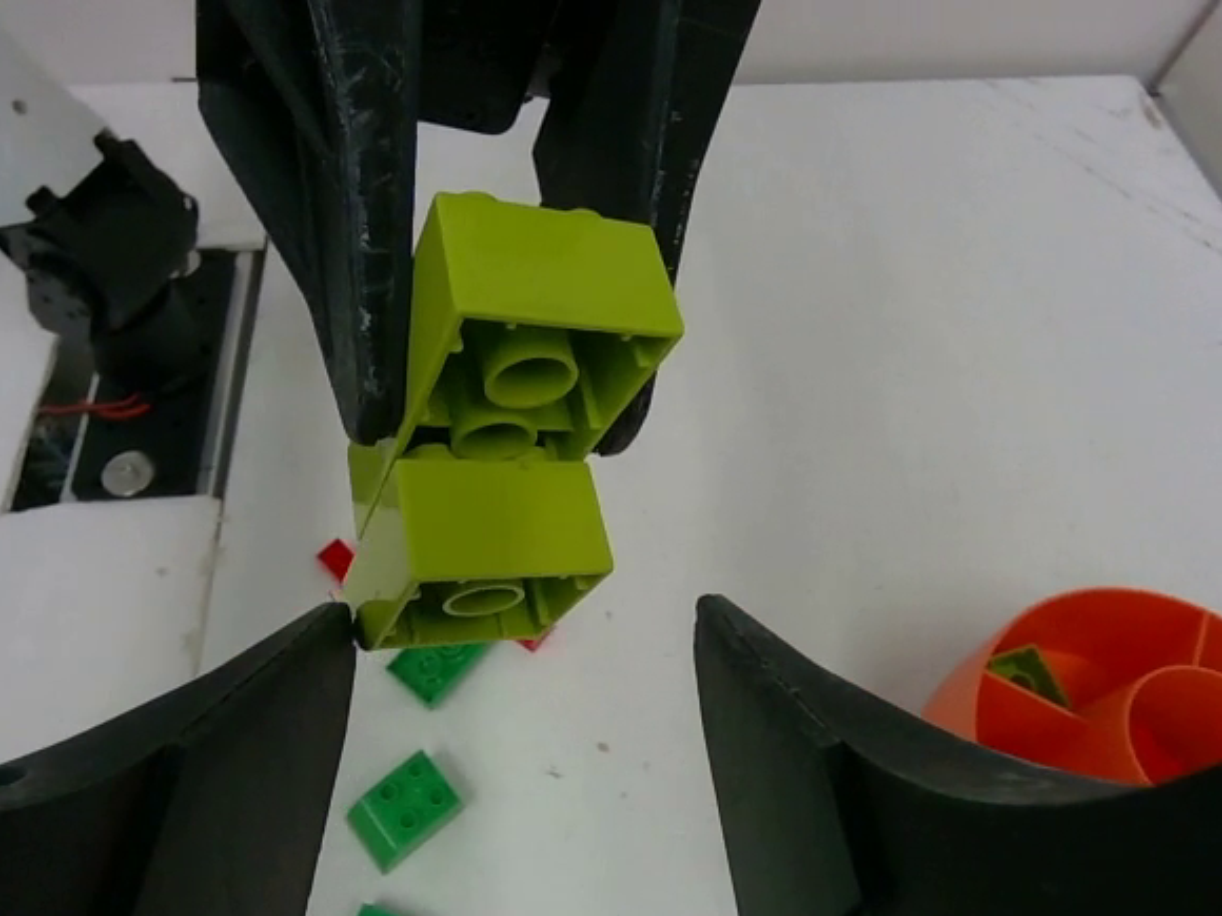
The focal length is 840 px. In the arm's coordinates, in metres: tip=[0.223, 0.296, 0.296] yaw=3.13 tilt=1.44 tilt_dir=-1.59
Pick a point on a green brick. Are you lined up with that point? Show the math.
Green brick: at (397, 815)
Spot straight below the gripper: (525, 618)
Error right in the image ≈ -0.059 m
Error up in the image ≈ 0.021 m, after correcting for the viewing angle (in raw pixels, the point is below the landing spot)
Image right, in the arm's axes = (cos(yaw), sin(yaw)) = (cos(3.13), sin(3.13)) = (-1.000, 0.012)
Image up, in the arm's axes = (-sin(yaw), cos(yaw)) = (-0.012, -1.000)
Move = error right * image right + error up * image up = -0.059 * (-1.000, 0.012) + 0.021 * (-0.012, -1.000) = (0.059, -0.022) m
New position = tip + move = (0.223, 0.296) + (0.059, -0.022) = (0.282, 0.274) m
Distance to move = sqrt(0.059^2 + (-0.022)^2) = 0.063 m
Lined up (within 0.02 m)? 0.063 >= 0.02, so no
